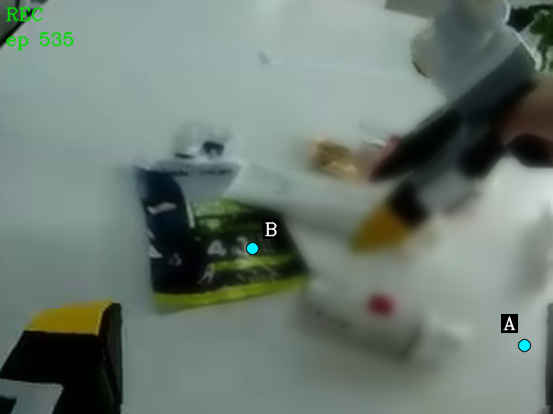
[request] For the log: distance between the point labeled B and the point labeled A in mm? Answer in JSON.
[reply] {"result_mm": 236}
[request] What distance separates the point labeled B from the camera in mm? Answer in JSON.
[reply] {"result_mm": 306}
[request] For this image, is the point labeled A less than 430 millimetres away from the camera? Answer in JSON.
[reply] {"result": true}
